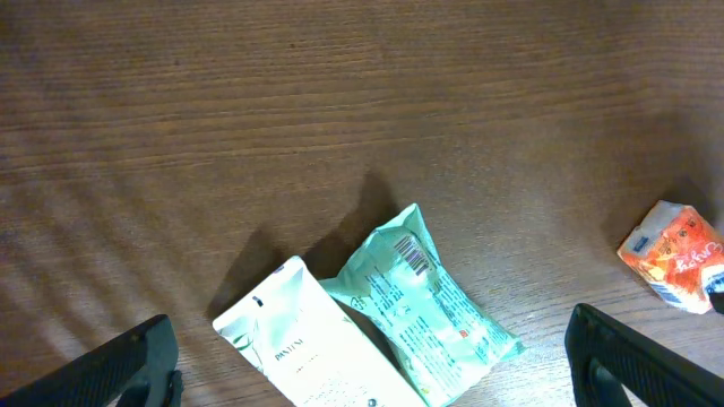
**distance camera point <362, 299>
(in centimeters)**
Roughly 21.5 centimeters from the viewpoint.

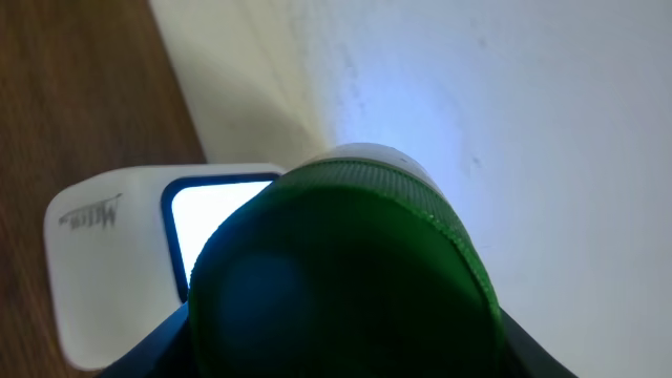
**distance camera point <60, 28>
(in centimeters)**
Roughly 22.4 centimeters from the viewpoint.

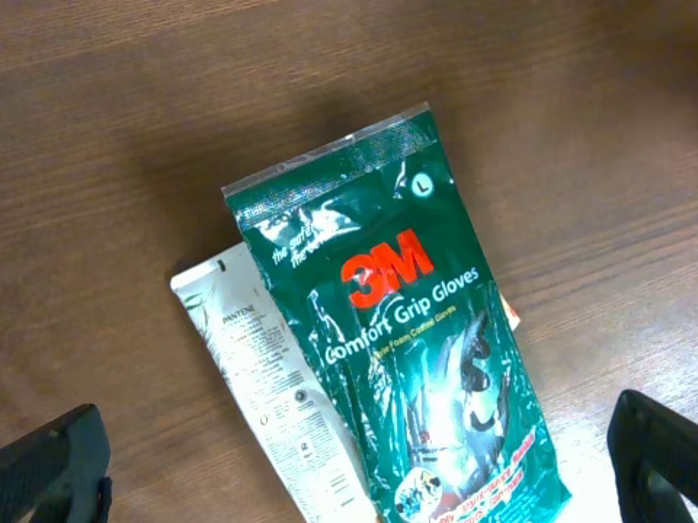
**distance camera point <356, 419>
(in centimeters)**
Roughly 27.0 centimeters from the viewpoint.

